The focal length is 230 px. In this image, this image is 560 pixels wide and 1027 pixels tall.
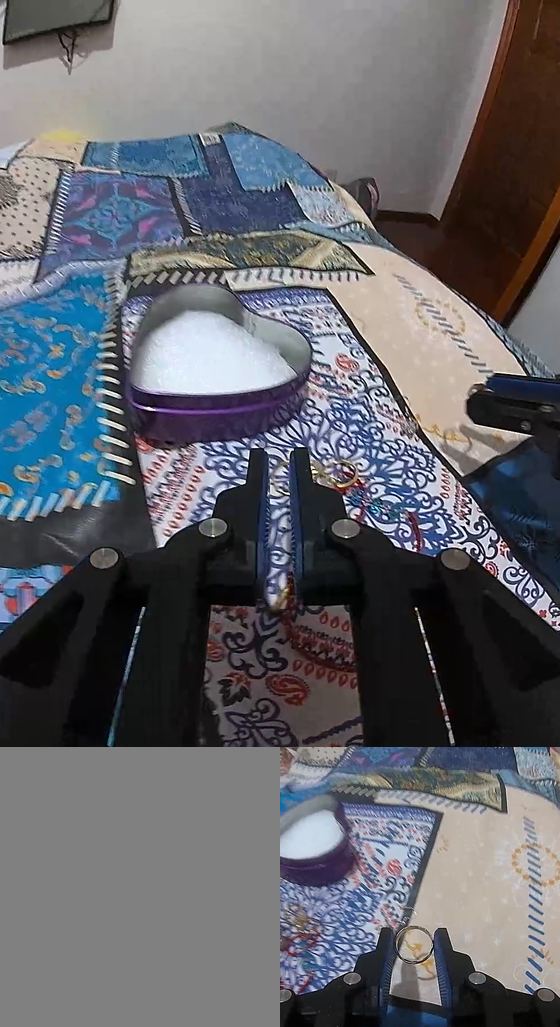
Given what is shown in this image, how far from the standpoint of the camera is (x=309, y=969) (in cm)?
14.3

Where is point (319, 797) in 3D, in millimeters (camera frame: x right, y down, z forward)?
(-112, -100, 221)

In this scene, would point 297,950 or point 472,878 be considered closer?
point 297,950

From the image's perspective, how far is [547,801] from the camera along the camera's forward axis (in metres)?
0.280

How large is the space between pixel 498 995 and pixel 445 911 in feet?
0.358

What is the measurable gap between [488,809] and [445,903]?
0.140 meters

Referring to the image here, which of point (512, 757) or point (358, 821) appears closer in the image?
point (358, 821)

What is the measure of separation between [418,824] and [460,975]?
0.589 ft

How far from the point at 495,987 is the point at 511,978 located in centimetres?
8.0

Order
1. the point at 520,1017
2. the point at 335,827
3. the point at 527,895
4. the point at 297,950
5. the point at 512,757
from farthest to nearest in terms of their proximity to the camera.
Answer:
the point at 512,757, the point at 335,827, the point at 527,895, the point at 297,950, the point at 520,1017

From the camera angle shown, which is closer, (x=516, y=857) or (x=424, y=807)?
(x=516, y=857)

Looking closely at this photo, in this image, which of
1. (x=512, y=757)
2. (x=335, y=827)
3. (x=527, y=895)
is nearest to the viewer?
(x=527, y=895)

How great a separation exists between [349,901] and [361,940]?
3.8 centimetres

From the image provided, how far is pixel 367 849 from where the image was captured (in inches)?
8.49

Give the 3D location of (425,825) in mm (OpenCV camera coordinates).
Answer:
(6, -64, 231)

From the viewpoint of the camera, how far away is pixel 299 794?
35.6cm

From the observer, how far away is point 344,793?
26.7 centimetres

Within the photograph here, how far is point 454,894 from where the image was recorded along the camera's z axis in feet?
0.611

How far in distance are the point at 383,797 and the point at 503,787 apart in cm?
17.0

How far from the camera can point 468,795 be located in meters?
0.267

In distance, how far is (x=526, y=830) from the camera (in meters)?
0.231

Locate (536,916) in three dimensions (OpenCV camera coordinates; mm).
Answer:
(97, 25, 169)

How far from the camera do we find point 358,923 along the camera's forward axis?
0.170 metres
